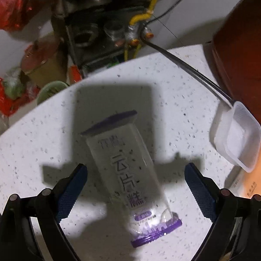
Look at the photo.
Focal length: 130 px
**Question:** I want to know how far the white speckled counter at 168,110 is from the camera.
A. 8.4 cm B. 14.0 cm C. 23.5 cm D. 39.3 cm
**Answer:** B

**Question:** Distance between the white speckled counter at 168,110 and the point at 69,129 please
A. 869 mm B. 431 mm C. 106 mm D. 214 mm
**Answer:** C

